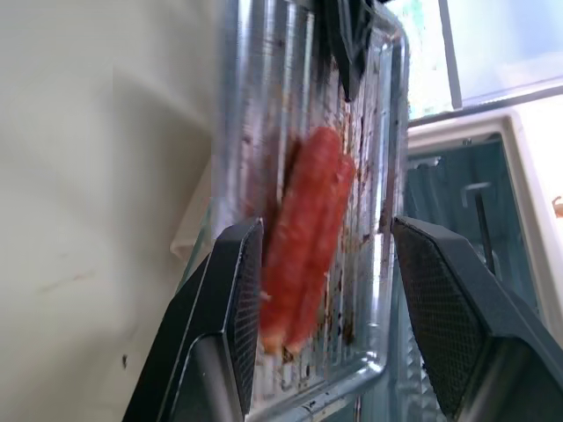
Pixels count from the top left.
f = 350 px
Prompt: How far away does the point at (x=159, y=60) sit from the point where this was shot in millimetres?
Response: 201 mm.

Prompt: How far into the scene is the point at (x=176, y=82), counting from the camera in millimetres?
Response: 212 mm.

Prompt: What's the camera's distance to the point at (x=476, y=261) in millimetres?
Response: 70 mm.

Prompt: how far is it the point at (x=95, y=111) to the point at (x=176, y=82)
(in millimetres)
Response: 67 mm.

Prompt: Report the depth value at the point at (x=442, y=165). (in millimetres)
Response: 352 mm.

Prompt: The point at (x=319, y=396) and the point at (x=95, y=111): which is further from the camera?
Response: The point at (x=319, y=396).

